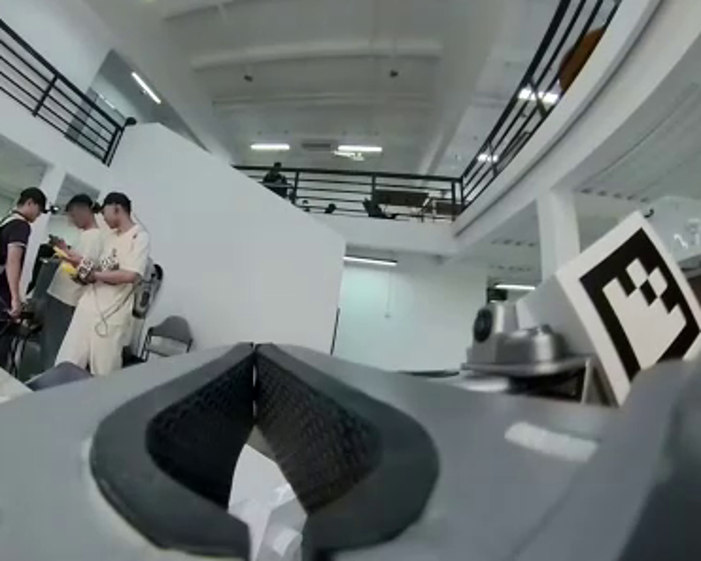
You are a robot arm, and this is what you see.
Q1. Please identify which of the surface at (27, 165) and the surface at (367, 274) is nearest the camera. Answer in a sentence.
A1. Pretty sure it's the surface at (27, 165).

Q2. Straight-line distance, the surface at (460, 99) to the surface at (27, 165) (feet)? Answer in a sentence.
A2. They're about 23.0 feet apart.

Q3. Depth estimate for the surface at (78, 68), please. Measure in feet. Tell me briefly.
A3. Roughly 6.7 feet.

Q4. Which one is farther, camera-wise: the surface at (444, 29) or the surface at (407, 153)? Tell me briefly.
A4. The surface at (407, 153), by depth.

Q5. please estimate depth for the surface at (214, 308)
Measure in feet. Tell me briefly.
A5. Around 9.6 feet.

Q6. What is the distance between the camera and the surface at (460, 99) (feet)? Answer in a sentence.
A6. I'd estimate 14.7 feet.

